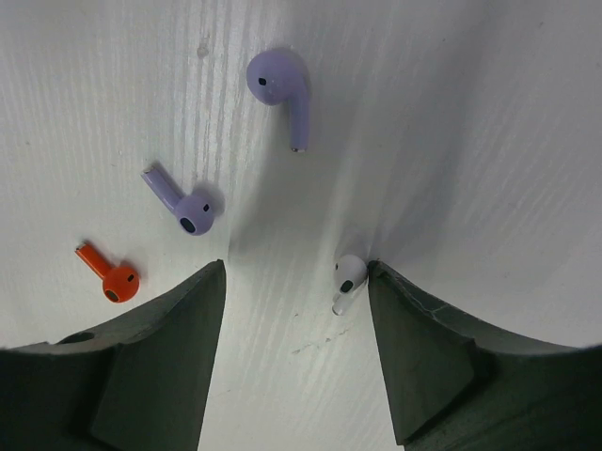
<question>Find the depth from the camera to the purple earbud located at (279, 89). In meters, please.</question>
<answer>Approximately 0.108 m.</answer>
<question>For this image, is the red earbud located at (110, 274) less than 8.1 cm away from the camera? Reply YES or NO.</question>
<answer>NO.</answer>
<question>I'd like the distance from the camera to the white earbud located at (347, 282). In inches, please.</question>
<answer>Its depth is about 5.9 in.</answer>
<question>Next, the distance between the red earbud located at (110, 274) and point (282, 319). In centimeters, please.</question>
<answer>Around 7.9 cm, point to point.</answer>
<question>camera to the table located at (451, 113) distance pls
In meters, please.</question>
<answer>Maybe 0.116 m.</answer>
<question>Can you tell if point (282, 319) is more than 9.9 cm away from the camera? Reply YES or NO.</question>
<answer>YES.</answer>
